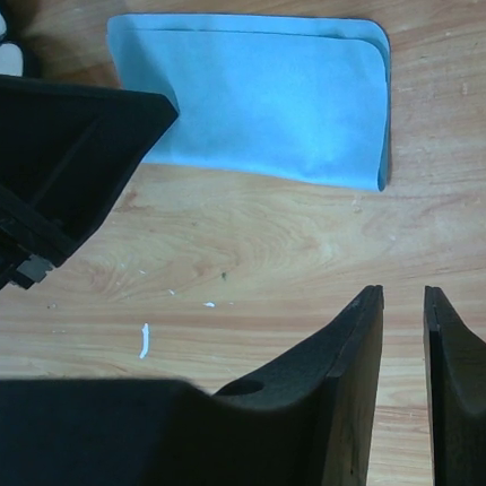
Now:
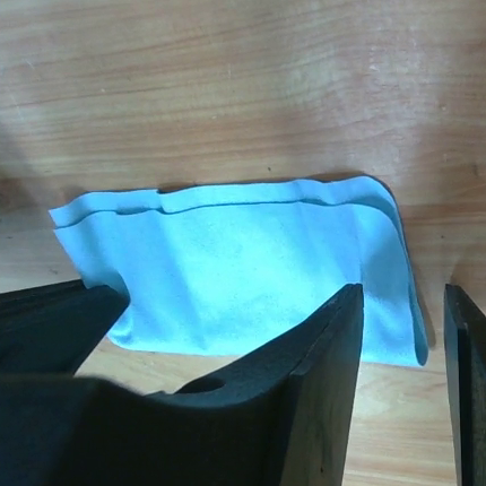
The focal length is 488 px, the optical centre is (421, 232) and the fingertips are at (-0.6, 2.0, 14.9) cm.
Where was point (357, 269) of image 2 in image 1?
[350, 99]
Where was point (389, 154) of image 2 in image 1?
out of view
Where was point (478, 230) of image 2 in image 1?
[447, 45]
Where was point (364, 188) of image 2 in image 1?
[365, 28]
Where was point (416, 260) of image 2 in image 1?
[399, 84]
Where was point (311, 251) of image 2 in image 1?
[316, 80]
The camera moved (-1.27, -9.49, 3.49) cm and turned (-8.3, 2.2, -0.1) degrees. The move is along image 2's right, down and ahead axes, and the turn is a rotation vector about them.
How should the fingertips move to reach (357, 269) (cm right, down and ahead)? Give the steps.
Same point in image 1: (350, 99)
Lens distortion: small
With the camera's turn undone = (350, 99) rotated by (8.3, -2.2, 0.1) degrees = (327, 18)
Shift in y = 18 − 269 = -251 px
Pixels from centre = 18 − 232 = -214 px
Depth = (focal length × move down − pixels from centre × move ahead) ÷ shift = (488 × (-9.49) − (-214) × 3.49) ÷ (-251) = (-4631.12 − (-746.86)) ÷ (-251) = -3884.26 ÷ (-251) = 15.5 cm
Right of the camera = (x − centre x) × depth ÷ focal length = (357 − 421) × 15.5 ÷ 488 = -2.0 cm
Down from the camera = (y − centre y) × depth ÷ focal length = (269 − 232) × 15.5 ÷ 488 = 1.2 cm
Offset = (right, down, depth) − fingertips = (-2.0, 1.2, 15.5) − (-0.6, 2.0, 14.9) = (-1.4, -0.8, 0.6) cm
Between the fingers? maybe
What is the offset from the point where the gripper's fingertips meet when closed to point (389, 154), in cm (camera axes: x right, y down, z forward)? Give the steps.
Same point in image 1: out of view, so can't triangulate
Depth ≈ 13.0 cm
Right of the camera = (x − centre x) × depth ÷ focal length = (389 − 421) × 13.0 ÷ 488 = -0.9 cm
Down from the camera = (y − centre y) × depth ÷ focal length = (154 − 232) × 13.0 ÷ 488 = -2.1 cm
Offset = (right, down, depth) − fingertips = (-0.9, -2.1, 13.0) − (-0.6, 2.0, 14.9) = (-0.3, -4.1, -1.9) cm
Between the fingers? no
